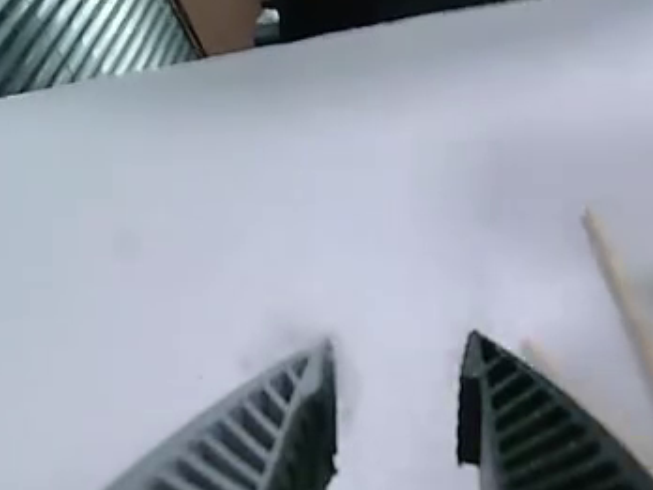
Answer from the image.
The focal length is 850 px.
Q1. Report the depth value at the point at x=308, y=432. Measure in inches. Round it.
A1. Roughly 5 in

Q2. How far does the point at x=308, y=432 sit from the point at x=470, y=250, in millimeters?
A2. Roughly 238 mm

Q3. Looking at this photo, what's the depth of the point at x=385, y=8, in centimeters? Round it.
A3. Roughly 75 cm

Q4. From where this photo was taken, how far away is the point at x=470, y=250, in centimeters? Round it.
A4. Roughly 35 cm

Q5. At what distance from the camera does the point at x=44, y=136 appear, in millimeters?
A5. Roughly 512 mm

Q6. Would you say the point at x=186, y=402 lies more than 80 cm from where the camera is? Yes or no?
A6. No

